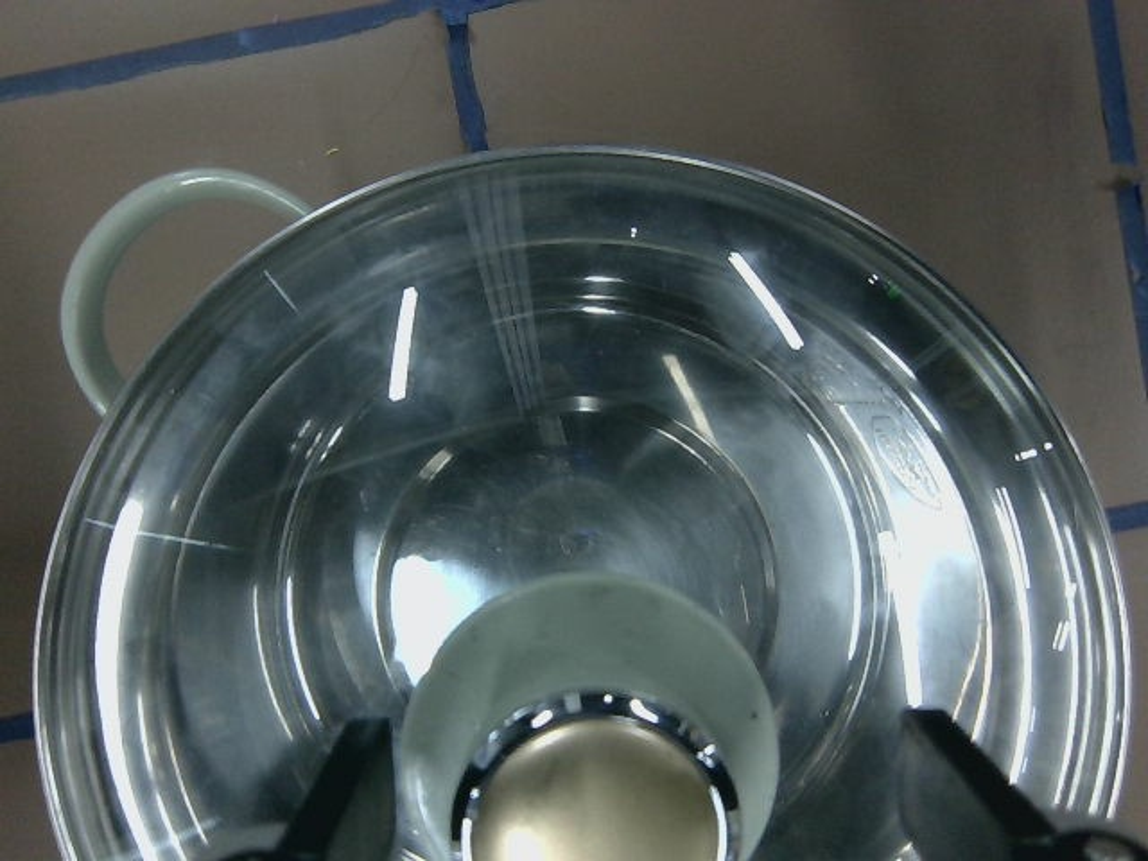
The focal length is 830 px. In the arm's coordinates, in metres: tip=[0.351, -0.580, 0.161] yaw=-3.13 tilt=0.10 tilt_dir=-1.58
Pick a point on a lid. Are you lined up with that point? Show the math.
Lid: at (300, 555)
Where the gripper would land: (640, 736)
Gap right in the picture ≈ -0.094 m
Gap up in the picture ≈ 0.024 m
Picture right, in the arm's axes = (cos(yaw), sin(yaw)) = (cos(-3.13), sin(-3.13)) = (-1.000, -0.012)
Picture up, in the arm's axes = (-sin(yaw), cos(yaw)) = (0.012, -1.000)
Move = gap right × picture right + gap up × picture up = -0.094 × (-1.000, -0.012) + 0.024 × (0.012, -1.000) = (0.094, -0.023) m
Target = tip + move = (0.351, -0.580) + (0.094, -0.023) = (0.445, -0.603) m
Distance to move = √(0.094² + (-0.023)²) = 0.097 m
Lined up (within 0.02 m)? 0.097 ≥ 0.02, so no
